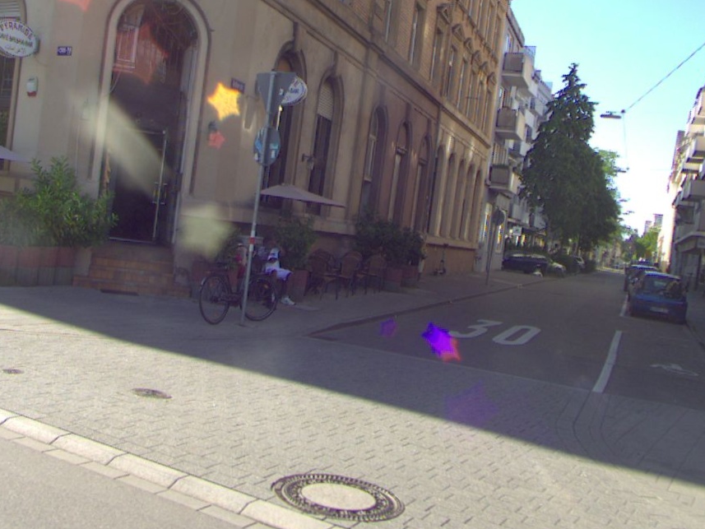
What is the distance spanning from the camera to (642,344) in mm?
18246

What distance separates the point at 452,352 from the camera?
12.8m

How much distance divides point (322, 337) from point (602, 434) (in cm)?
545

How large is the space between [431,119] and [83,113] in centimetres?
1713

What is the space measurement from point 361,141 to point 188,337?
12100 mm

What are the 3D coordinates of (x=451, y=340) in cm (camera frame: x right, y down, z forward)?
(168, 126, 1427)

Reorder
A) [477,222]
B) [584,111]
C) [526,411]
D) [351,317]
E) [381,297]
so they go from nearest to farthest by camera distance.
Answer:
1. [526,411]
2. [351,317]
3. [381,297]
4. [477,222]
5. [584,111]

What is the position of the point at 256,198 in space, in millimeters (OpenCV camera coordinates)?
(-1957, -1277, 16283)

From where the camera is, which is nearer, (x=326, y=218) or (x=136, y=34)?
(x=136, y=34)

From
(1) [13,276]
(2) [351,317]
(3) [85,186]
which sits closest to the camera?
(1) [13,276]

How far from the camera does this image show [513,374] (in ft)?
37.7

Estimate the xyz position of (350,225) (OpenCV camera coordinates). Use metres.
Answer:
(-0.07, -1.00, 21.42)

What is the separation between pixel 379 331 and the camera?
47.1 ft

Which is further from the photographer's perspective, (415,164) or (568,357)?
(415,164)

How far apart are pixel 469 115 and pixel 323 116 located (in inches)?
661

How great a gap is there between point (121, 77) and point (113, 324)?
21.9 feet

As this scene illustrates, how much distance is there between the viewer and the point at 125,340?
377 inches

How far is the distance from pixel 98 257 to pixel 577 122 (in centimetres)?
5134

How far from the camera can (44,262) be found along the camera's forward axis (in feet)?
41.4

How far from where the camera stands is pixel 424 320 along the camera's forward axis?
17.5 m

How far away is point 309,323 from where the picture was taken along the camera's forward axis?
1370 centimetres

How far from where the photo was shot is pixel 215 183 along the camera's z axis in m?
14.5
